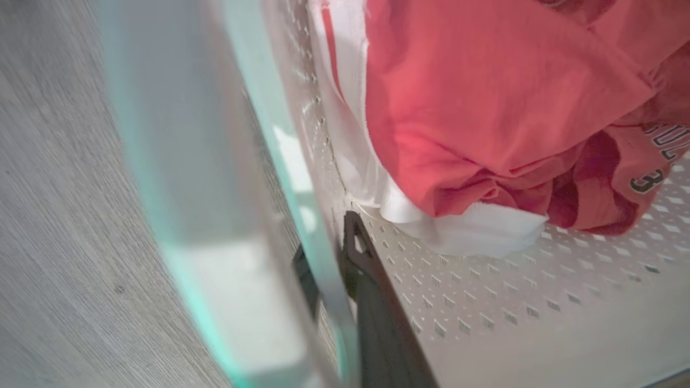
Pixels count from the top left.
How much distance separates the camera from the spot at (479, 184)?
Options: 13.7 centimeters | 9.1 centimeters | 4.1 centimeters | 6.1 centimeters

13.7 centimeters

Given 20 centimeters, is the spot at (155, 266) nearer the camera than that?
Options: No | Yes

No

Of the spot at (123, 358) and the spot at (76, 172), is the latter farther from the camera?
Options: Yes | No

No

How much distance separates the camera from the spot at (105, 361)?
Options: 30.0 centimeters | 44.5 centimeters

30.0 centimeters

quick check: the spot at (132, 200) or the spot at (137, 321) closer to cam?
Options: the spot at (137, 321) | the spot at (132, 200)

the spot at (132, 200)

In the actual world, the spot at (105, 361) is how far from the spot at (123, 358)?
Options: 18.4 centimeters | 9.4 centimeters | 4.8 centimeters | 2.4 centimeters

2.4 centimeters

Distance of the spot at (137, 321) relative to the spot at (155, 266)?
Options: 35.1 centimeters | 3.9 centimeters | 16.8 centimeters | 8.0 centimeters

8.0 centimeters

